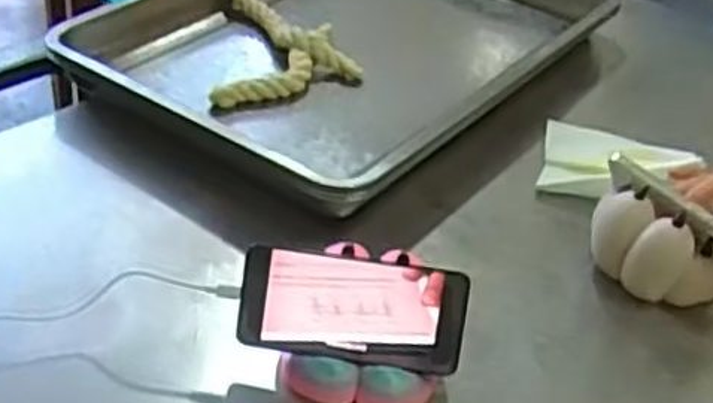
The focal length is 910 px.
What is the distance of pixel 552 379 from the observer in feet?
2.283

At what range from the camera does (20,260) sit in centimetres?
73.8

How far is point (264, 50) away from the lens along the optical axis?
43.14 inches

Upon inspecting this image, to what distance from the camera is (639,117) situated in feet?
4.061

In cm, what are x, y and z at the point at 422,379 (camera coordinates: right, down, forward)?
(4.9, 13.1, 66.0)

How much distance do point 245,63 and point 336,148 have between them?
215 millimetres

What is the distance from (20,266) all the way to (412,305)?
1.069 feet

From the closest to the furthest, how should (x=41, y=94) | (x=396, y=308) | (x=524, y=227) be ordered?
(x=396, y=308) < (x=524, y=227) < (x=41, y=94)

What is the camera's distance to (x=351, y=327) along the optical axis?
2.156ft

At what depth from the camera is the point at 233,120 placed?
37.62 inches

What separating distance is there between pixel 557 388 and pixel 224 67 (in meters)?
0.553

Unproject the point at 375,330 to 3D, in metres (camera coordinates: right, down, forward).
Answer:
(0.013, 0.094, 0.653)

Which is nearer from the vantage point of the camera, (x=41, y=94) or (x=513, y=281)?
(x=513, y=281)

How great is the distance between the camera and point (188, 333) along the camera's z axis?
0.688m

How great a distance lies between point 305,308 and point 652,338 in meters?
0.337

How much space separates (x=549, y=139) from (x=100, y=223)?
48.0cm

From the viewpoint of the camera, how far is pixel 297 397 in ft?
2.169

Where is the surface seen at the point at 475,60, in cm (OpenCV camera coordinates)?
(15.6, -18.4, 121.8)

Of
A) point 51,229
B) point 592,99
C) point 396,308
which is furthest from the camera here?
point 592,99

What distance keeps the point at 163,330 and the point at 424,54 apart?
2.161 feet

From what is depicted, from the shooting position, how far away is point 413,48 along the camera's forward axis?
1.225 metres

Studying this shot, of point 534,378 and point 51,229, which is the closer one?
point 534,378

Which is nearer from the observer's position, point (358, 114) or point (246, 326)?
point (246, 326)
